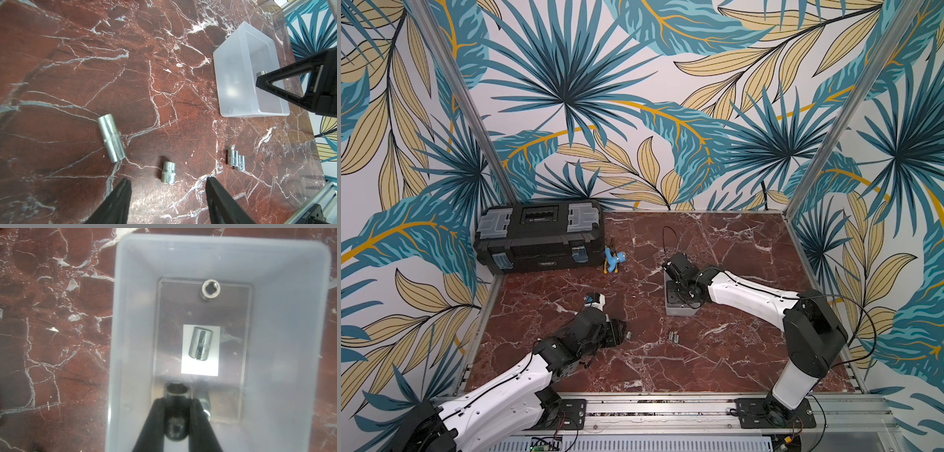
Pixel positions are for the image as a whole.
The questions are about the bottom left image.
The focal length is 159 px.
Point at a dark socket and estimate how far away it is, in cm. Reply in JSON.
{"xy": [177, 392], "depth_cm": 8.6}
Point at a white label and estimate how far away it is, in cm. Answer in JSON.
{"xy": [203, 368], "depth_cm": 15.5}
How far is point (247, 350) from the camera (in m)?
0.151
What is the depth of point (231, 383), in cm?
15.4
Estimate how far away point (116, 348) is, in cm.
9.0
